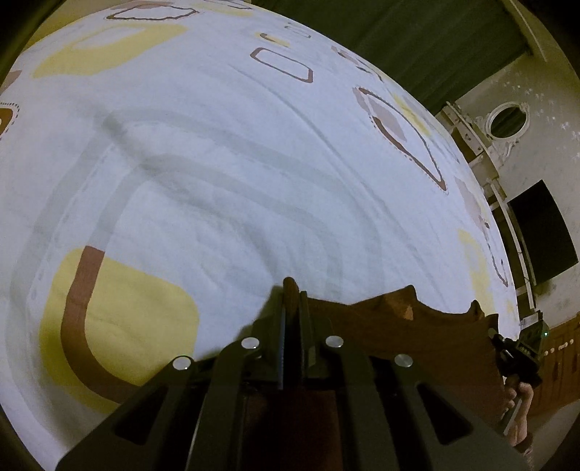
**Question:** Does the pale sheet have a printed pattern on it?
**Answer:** Yes

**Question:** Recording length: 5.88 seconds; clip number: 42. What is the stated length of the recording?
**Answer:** 5.88 seconds

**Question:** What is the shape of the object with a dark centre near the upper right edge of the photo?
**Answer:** It appears round.

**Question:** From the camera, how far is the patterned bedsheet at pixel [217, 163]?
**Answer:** 13 cm

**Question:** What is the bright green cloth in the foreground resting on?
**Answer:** The cloth is brown, not green.

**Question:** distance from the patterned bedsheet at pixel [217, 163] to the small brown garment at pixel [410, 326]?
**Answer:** 18 cm

